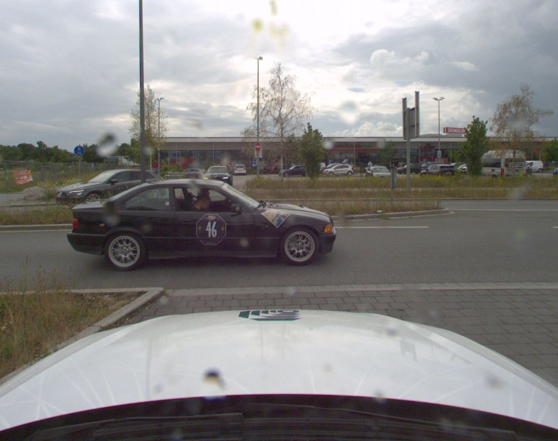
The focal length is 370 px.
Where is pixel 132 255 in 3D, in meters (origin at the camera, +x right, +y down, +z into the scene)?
(-2.26, 0.53, 5.71)

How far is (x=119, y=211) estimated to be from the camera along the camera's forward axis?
5.69m

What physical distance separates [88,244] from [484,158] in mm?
30756

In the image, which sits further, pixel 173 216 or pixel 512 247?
pixel 512 247

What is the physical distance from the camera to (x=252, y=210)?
6.01 metres

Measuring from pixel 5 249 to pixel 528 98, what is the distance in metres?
27.6

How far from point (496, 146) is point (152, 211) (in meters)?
24.4

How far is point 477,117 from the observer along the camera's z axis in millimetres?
28844

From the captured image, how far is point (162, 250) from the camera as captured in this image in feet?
18.8

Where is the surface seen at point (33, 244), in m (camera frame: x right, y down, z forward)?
(-5.00, 0.48, 7.43)

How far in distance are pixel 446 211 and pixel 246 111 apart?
15729 millimetres

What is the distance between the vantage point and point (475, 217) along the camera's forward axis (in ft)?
34.8

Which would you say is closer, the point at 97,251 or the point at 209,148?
the point at 97,251

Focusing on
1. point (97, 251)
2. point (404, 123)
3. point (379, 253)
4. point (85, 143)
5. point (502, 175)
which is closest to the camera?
point (97, 251)

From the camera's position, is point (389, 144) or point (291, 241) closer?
point (291, 241)

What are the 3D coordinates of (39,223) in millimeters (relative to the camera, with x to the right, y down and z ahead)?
(-6079, 75, 9190)

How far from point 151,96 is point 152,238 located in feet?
68.7

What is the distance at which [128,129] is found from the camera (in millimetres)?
23363

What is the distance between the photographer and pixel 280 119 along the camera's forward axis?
881 inches

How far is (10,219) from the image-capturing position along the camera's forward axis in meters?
9.37

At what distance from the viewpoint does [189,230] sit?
18.8ft

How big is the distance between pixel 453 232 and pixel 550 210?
6.11 meters

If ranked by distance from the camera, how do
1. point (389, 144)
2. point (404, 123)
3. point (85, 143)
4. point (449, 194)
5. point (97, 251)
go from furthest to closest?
point (389, 144)
point (85, 143)
point (404, 123)
point (449, 194)
point (97, 251)
